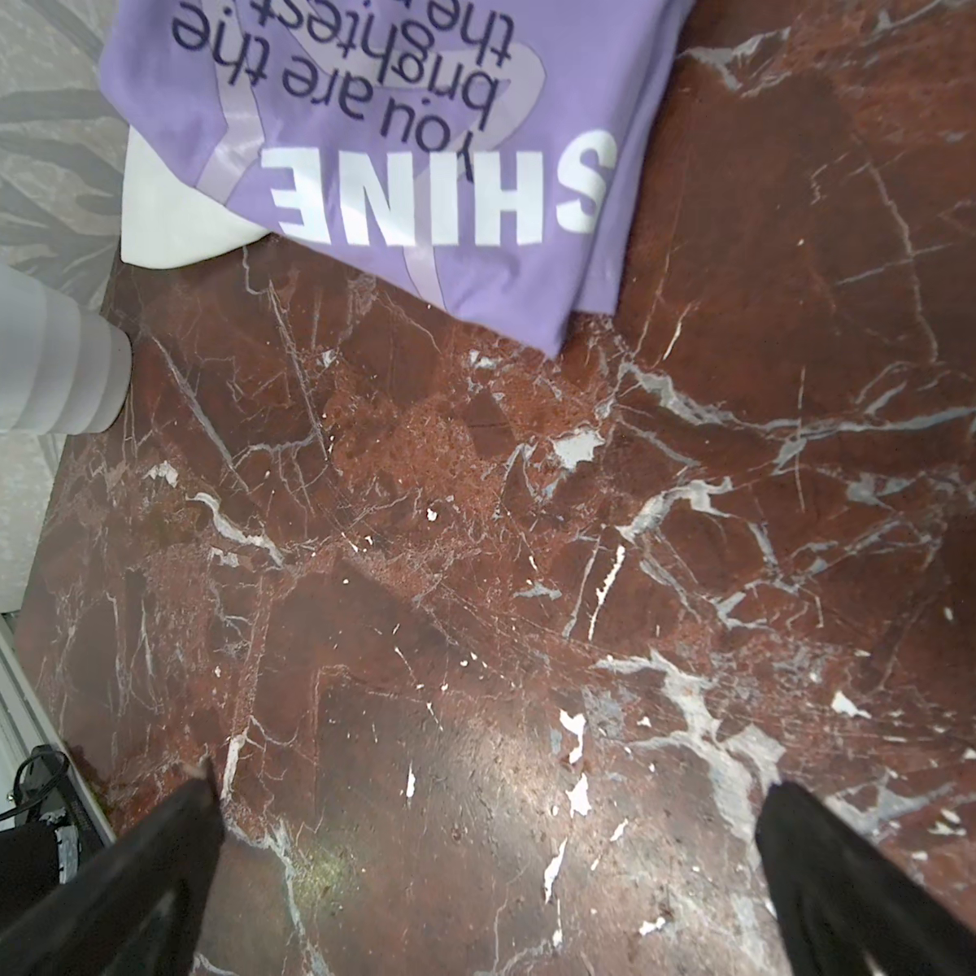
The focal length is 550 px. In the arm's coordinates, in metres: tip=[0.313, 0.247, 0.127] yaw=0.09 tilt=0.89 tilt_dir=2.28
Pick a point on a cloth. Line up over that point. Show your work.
Cloth: at (429, 137)
Spot straight below the gripper: (676, 711)
Offset right in the picture ≈ -0.057 m
Offset up in the picture ≈ 0.197 m
Picture right, in the arm's axes = (cos(yaw), sin(yaw)) = (cos(0.09), sin(0.09)) = (0.996, 0.090)
Picture up, in the arm's axes = (-sin(yaw), cos(yaw)) = (-0.090, 0.996)
Move = offset right × picture right + offset up × picture up = -0.057 × (0.996, 0.090) + 0.197 × (-0.090, 0.996) = (-0.075, 0.191) m
Goal = tip + move = (0.313, 0.247) + (-0.075, 0.191) = (0.238, 0.438) m
Distance to move = √((-0.075)² + 0.191²) = 0.205 m
Lined up before moving (within 0.02 m)? 0.205 ≥ 0.02, so no
